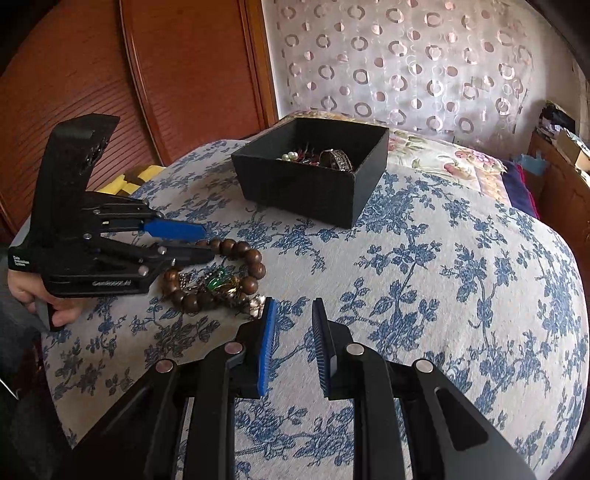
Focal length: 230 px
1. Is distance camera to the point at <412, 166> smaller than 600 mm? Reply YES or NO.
NO
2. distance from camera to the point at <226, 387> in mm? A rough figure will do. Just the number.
59
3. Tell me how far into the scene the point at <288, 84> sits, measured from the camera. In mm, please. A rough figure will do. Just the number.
1832
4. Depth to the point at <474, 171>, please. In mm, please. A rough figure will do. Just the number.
766
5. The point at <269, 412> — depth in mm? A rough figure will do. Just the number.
106
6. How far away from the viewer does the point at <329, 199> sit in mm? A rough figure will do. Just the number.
182
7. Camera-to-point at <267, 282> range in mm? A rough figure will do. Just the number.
170
